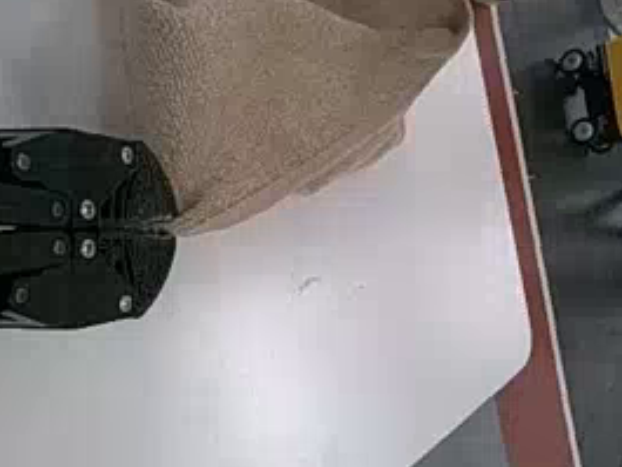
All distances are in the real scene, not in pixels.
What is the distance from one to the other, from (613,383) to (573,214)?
1.342 m

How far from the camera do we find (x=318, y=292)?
0.311 meters

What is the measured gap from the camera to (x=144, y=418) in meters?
0.229

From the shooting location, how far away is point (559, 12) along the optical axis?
4.142m

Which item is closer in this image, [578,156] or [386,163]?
[386,163]

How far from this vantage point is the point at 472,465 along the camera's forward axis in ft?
6.536

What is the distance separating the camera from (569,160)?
3.712 m

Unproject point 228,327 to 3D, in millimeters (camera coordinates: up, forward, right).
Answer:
(-48, 265, -41)

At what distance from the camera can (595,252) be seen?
3870 millimetres

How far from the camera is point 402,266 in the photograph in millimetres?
380

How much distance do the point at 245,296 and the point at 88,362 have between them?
0.082 metres

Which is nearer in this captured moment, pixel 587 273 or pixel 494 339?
pixel 494 339

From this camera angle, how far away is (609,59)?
11.341 feet

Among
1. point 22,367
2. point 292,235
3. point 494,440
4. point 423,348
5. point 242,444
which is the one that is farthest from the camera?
point 494,440

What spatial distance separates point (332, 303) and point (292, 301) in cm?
3.3

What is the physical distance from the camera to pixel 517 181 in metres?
2.844

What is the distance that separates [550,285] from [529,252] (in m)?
0.333

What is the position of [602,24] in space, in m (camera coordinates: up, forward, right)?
(2.337, 5.398, 3.254)

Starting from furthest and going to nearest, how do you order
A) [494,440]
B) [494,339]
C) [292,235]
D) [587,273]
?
[587,273] → [494,440] → [494,339] → [292,235]

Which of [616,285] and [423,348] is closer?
[423,348]

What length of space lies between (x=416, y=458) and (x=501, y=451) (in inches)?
84.22

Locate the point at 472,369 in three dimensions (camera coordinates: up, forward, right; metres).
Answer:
(-0.117, 0.430, 0.139)

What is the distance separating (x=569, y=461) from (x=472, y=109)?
299.9cm
